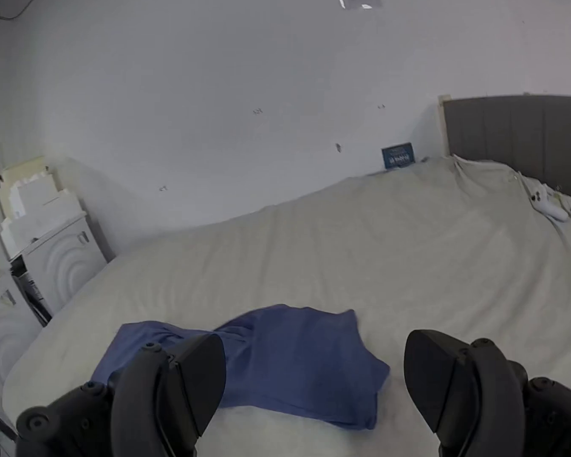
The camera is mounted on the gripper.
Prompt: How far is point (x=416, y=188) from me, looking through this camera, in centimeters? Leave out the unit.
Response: 77.1

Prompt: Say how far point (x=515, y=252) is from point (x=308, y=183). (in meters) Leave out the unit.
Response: 1.001

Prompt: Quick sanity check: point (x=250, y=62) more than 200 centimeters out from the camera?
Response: No.

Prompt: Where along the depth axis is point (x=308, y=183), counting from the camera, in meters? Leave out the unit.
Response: 1.228

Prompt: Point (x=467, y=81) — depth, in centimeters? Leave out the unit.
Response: 94.3

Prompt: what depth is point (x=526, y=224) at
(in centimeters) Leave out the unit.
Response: 37.4

